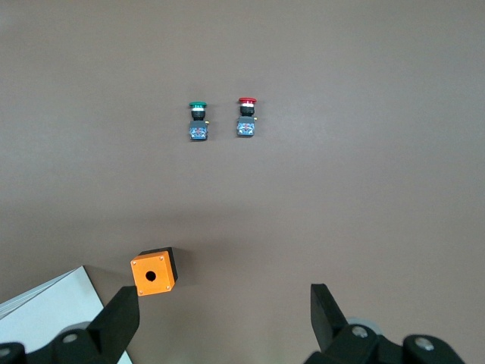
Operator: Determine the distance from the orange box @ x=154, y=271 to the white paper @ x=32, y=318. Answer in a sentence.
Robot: That's roughly 8.3 in.
